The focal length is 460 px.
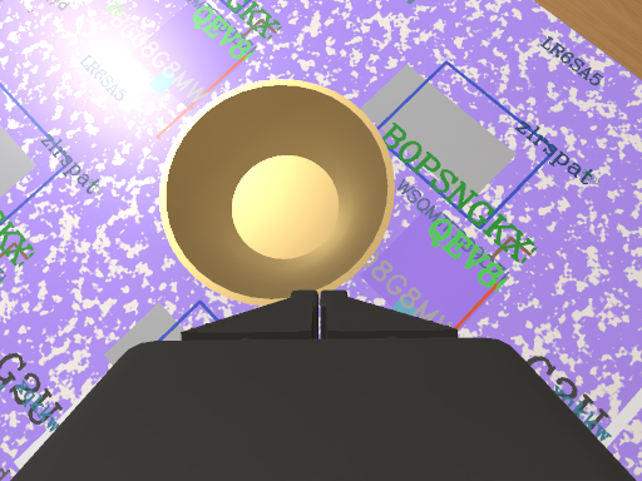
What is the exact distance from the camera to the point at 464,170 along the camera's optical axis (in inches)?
9.05

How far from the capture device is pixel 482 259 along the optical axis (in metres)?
0.220

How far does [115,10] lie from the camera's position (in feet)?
0.863

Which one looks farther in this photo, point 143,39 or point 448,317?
point 143,39

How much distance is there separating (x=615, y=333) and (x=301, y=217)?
15.4 centimetres

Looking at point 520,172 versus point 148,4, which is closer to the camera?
point 520,172

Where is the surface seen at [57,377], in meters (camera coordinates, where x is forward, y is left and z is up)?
(0.222, 0.128, -0.066)

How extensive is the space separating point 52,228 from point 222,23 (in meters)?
0.144

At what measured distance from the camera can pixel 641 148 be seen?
0.742ft

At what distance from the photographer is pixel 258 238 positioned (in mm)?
226

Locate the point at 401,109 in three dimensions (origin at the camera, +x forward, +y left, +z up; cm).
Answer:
(23.9, -4.2, 6.8)

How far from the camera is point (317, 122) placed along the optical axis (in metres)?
0.221

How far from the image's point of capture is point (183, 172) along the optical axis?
8.35 inches

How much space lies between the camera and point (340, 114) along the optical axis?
0.211 metres

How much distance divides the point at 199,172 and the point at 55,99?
105 millimetres

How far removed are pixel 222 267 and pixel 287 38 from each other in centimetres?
13.3

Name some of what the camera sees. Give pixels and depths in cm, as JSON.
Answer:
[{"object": "bowl", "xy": [276, 191], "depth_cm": 23.0}]

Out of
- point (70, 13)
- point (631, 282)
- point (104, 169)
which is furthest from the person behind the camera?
point (70, 13)
